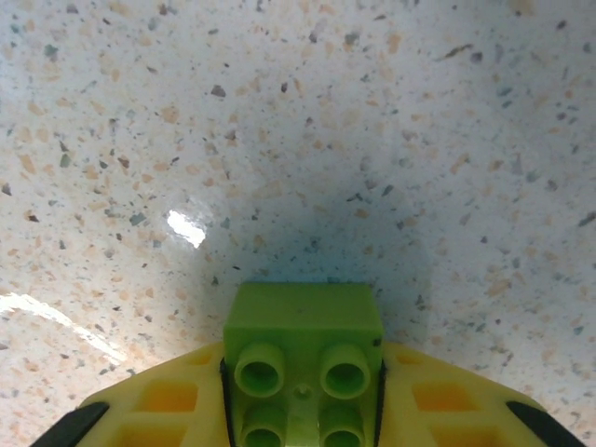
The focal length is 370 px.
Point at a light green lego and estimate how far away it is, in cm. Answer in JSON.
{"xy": [303, 342], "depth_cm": 7.2}
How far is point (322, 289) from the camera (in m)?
0.09
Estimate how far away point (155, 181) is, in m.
0.08
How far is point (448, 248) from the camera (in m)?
0.08
